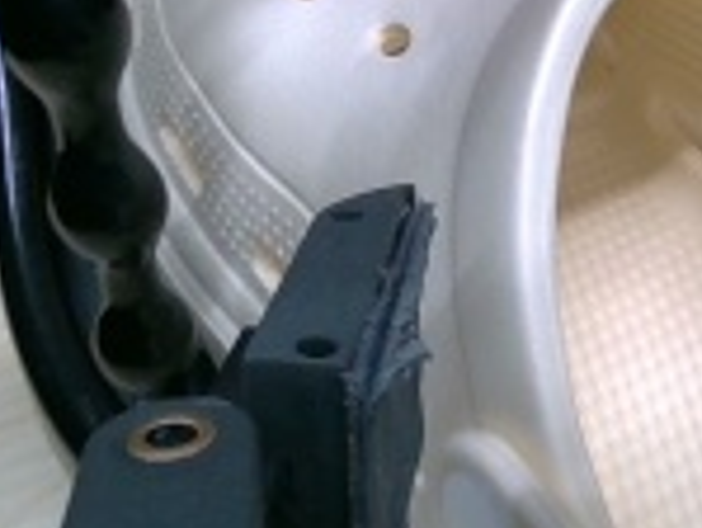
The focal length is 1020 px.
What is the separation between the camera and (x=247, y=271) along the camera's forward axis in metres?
0.170

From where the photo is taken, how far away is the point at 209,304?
17.4cm

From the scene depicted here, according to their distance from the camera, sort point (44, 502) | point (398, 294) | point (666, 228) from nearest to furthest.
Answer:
point (398, 294), point (666, 228), point (44, 502)

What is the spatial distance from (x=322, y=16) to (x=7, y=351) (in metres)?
0.252

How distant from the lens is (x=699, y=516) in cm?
16.3

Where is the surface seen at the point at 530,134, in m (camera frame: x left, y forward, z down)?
(-0.019, 0.108, -0.014)

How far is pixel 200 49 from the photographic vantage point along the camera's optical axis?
181 millimetres

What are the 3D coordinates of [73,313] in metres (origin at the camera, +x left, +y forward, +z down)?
(0.052, 0.208, 0.009)

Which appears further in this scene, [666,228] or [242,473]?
[666,228]

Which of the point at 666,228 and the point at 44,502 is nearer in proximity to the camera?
the point at 666,228

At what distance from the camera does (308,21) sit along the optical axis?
0.581ft

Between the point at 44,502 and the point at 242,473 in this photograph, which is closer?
the point at 242,473

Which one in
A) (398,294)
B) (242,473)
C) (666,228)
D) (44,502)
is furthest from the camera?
(44,502)

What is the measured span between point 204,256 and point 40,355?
0.051 metres

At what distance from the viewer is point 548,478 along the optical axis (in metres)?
0.089

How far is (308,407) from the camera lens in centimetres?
7.6

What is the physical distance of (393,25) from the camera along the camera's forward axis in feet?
0.570

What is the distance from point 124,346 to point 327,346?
9.6 centimetres

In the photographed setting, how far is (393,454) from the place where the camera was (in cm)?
8.3

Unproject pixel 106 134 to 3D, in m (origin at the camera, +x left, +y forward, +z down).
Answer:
(0.033, 0.145, -0.018)

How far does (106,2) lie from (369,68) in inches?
1.91

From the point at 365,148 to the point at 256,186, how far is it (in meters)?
0.019

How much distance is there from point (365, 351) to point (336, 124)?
0.093m
